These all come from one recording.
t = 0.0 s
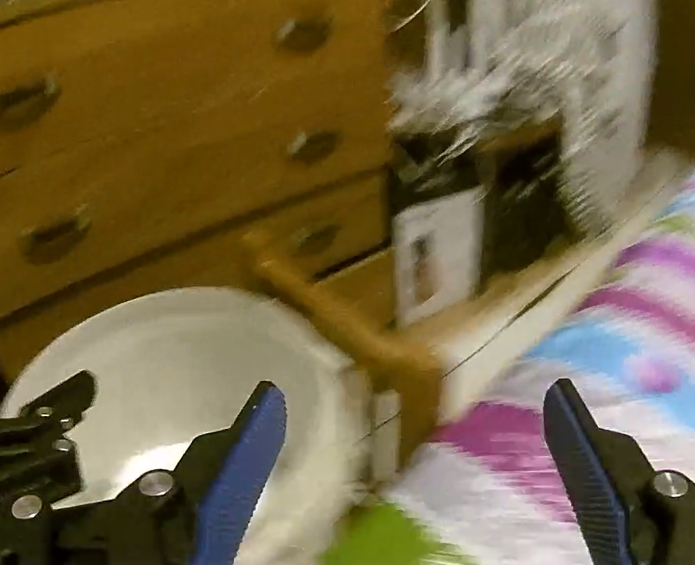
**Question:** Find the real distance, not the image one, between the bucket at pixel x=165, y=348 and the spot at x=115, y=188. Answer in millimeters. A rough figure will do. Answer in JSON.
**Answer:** {"answer_mm": 326}

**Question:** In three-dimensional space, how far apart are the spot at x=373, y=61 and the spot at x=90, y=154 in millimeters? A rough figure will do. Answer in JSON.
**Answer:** {"answer_mm": 505}

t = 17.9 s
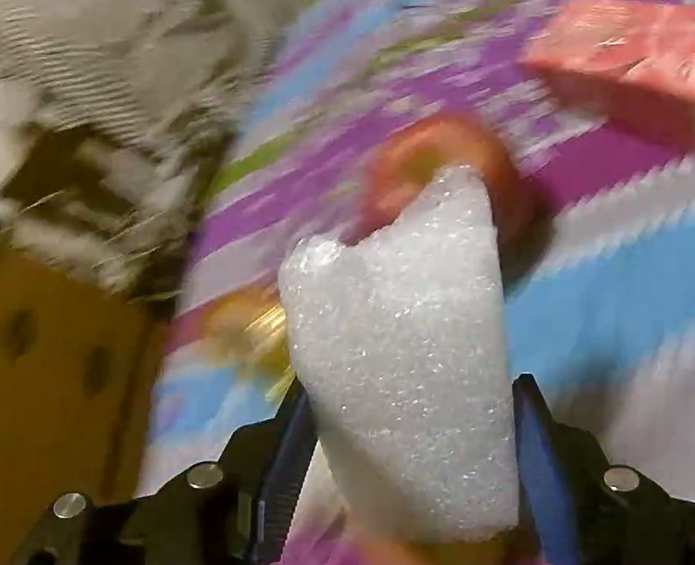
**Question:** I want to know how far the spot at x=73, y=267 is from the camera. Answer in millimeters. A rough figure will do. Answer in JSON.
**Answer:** {"answer_mm": 1197}

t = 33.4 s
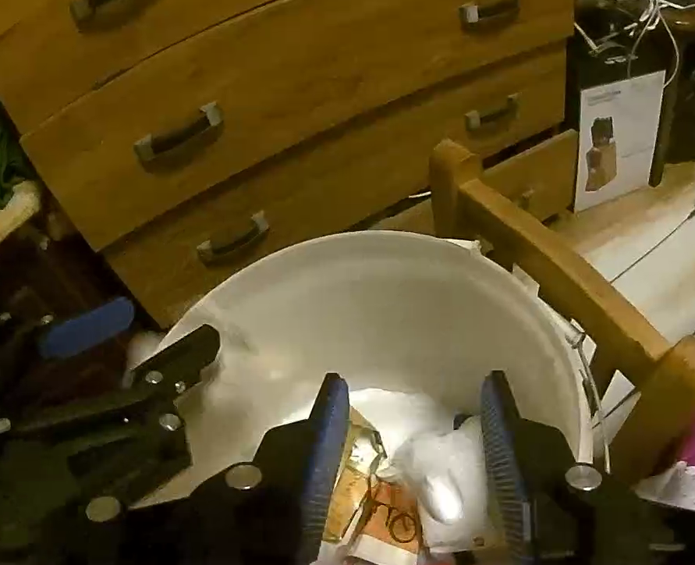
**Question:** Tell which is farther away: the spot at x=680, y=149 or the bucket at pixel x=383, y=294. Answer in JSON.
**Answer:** {"answer": "spot at x=680, y=149"}

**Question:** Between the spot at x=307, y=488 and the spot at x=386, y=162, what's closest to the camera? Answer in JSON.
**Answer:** {"answer": "spot at x=307, y=488"}

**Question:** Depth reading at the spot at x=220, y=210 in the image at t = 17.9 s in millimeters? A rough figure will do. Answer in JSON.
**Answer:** {"answer_mm": 576}

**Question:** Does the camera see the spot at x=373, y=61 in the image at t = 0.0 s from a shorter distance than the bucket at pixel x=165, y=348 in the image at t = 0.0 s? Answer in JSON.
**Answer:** {"answer": false}

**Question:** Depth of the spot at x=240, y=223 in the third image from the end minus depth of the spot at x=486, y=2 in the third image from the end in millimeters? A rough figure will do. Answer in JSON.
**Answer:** {"answer_mm": -380}

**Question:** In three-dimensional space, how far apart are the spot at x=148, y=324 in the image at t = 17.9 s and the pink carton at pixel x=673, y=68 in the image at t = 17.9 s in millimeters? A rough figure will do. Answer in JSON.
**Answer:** {"answer_mm": 1065}

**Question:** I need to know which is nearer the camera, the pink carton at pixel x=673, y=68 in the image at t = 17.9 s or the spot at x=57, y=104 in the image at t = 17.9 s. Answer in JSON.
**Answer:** {"answer": "pink carton at pixel x=673, y=68 in the image at t = 17.9 s"}

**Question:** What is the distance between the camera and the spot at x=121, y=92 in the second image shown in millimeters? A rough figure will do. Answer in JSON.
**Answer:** {"answer_mm": 1234}

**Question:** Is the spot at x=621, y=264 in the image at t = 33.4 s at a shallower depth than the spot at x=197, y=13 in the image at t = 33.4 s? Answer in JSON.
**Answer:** {"answer": false}

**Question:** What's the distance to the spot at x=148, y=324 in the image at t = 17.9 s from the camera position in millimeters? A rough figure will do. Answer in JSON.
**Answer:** {"answer_mm": 1020}

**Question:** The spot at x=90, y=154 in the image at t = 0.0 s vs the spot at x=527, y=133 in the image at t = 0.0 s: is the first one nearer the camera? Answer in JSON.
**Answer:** {"answer": true}

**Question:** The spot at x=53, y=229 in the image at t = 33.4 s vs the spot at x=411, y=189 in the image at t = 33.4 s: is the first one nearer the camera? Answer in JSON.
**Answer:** {"answer": true}

